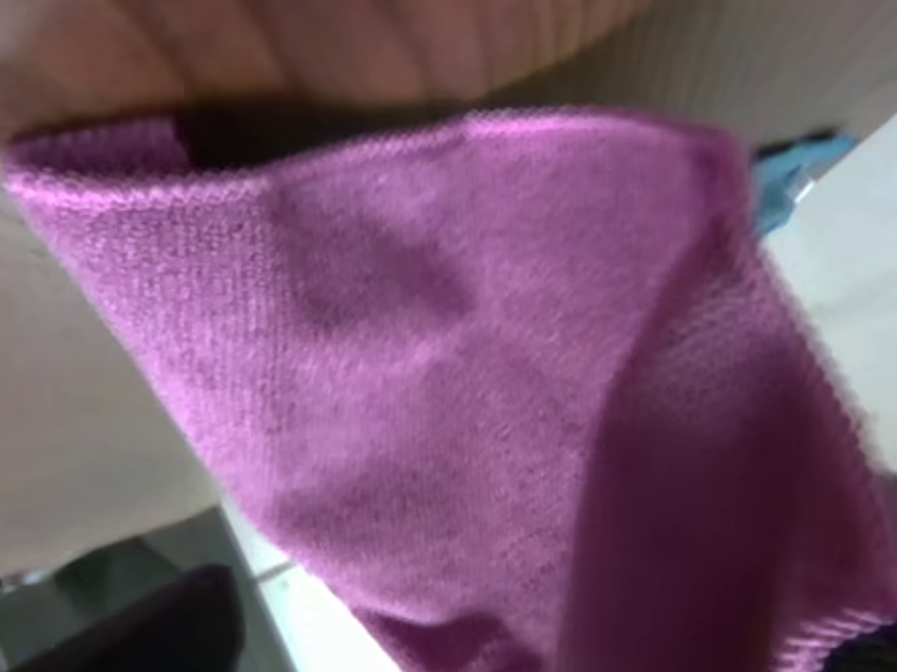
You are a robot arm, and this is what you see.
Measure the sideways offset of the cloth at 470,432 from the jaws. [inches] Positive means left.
+0.4
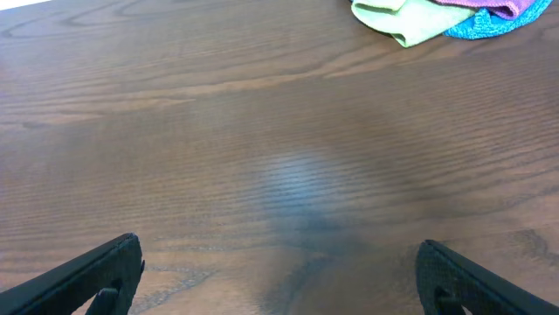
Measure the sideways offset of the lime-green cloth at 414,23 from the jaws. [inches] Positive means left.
-5.6
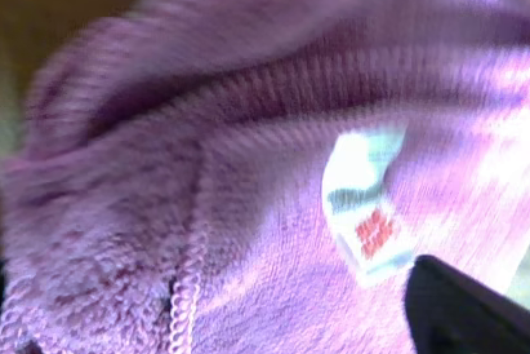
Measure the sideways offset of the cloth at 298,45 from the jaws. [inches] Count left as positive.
-0.8
